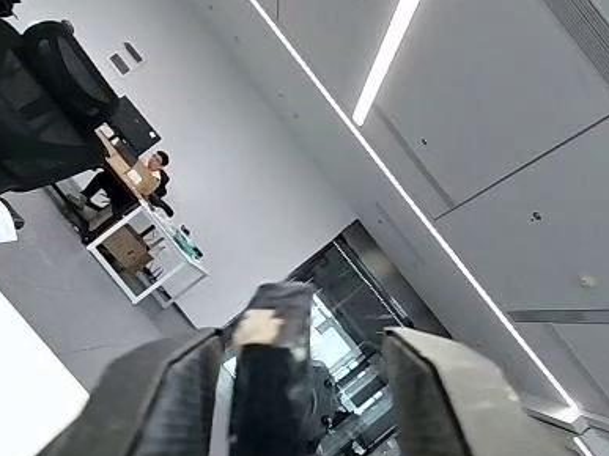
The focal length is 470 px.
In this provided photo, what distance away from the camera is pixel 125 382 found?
0.068 metres

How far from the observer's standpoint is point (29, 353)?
1.868 ft

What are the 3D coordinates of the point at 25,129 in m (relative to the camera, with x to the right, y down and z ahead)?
(-0.810, -0.279, 1.445)

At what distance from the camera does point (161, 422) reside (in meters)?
0.063

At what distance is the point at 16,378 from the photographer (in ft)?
1.657

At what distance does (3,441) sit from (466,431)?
1.603ft

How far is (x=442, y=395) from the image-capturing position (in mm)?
66

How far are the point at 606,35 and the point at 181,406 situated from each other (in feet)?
7.478

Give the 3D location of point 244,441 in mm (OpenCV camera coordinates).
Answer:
(-12, 43, 91)

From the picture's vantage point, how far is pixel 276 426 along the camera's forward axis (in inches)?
3.56

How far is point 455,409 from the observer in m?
0.063

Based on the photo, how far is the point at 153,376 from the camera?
0.228 feet

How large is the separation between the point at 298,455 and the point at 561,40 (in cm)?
238.6

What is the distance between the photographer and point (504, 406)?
64 millimetres

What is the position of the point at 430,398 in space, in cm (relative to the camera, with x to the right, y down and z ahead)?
(1.9, 2.6, 7.0)

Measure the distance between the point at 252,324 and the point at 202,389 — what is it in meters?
0.019
